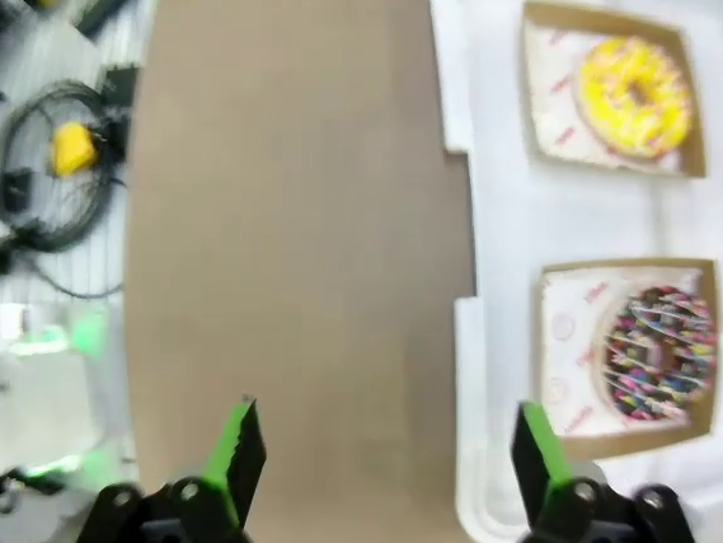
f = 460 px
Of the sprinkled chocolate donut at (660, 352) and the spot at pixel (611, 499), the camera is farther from the sprinkled chocolate donut at (660, 352).
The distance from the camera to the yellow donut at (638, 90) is 277 millimetres.
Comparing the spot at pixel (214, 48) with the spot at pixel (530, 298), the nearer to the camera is the spot at pixel (530, 298).
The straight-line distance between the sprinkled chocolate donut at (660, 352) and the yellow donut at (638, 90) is 187 millimetres.
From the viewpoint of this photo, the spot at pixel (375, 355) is 317 millimetres away.
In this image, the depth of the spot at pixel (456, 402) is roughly 311 millimetres.
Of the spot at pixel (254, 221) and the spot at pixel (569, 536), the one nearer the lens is the spot at pixel (569, 536).
